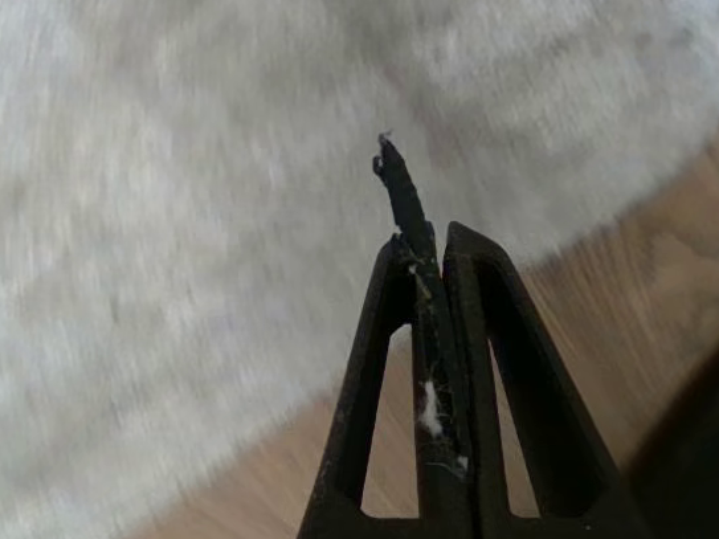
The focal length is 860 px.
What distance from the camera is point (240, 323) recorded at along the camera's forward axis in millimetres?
406

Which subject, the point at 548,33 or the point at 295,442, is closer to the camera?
the point at 548,33

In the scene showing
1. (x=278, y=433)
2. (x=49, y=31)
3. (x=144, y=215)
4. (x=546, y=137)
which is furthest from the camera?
(x=278, y=433)

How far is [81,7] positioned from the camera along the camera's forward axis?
0.32 metres

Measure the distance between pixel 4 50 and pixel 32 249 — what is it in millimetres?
81

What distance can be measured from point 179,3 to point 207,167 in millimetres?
68

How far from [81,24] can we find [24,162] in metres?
0.06

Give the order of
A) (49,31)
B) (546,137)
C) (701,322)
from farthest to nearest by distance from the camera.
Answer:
(701,322), (546,137), (49,31)

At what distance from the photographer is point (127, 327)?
38.7cm

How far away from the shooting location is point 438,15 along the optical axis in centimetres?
36.5

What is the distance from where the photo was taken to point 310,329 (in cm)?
42.0

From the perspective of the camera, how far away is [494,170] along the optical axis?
0.40 meters

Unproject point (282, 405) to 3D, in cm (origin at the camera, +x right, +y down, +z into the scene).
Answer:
(-3.9, 6.9, 43.7)

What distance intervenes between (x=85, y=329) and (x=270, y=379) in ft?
0.31

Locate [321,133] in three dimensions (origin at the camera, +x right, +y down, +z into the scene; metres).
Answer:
(-0.017, -0.059, 0.374)

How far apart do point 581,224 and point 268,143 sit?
16.0cm

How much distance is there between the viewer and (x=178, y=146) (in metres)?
0.36

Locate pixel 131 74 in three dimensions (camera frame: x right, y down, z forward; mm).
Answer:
(-89, -76, 337)

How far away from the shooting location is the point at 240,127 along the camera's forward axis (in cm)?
36.2

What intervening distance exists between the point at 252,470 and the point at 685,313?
278mm

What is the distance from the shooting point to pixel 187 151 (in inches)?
14.11

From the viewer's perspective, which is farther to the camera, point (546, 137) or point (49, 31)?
point (546, 137)

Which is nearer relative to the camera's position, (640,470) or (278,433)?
(278,433)
